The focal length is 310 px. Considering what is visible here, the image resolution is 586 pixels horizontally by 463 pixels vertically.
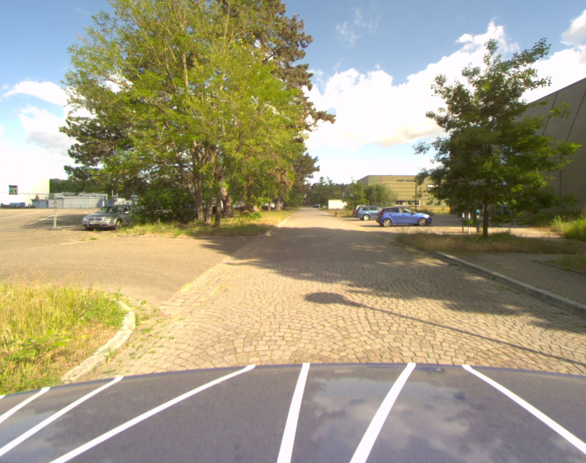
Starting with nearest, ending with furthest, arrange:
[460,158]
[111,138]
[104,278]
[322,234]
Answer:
[104,278] → [460,158] → [322,234] → [111,138]

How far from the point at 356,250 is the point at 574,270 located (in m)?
5.98

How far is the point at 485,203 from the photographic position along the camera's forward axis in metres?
11.0

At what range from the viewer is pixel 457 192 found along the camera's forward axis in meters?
11.7

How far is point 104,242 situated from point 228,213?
40.6ft

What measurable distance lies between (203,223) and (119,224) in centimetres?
490

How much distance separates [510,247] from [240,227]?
13096 mm

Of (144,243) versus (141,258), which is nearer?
(141,258)

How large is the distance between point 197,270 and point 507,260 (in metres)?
8.43

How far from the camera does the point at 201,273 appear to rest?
8000mm

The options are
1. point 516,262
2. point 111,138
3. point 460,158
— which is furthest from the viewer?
point 111,138

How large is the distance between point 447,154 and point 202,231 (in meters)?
11.2

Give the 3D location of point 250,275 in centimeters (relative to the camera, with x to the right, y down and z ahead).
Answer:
(-98, 102, 752)

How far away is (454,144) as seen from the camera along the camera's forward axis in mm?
10821

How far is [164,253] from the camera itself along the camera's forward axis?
35.3ft

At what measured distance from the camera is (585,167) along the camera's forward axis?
66.0 feet

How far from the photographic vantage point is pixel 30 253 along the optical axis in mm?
10913

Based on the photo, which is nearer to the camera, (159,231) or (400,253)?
(400,253)

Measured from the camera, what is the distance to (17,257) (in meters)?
10.1

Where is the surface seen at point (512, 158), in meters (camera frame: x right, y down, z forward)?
(8.42, -2.78, 11.37)

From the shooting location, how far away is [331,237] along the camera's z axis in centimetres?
1548

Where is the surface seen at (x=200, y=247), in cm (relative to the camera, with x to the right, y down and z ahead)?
(-352, 59, 1214)

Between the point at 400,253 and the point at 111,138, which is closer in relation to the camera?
the point at 400,253
